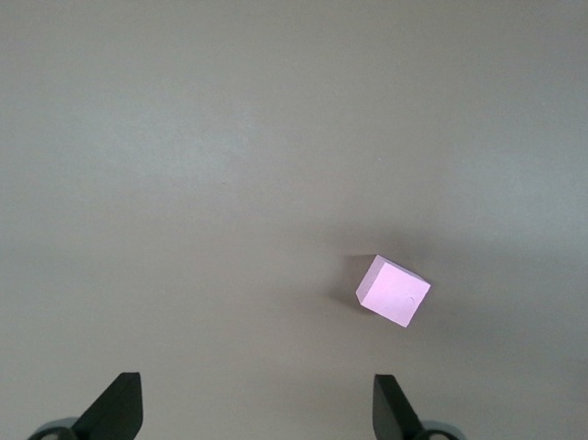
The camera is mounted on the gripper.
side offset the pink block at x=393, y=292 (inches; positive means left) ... -5.6
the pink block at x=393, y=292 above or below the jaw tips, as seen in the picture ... above
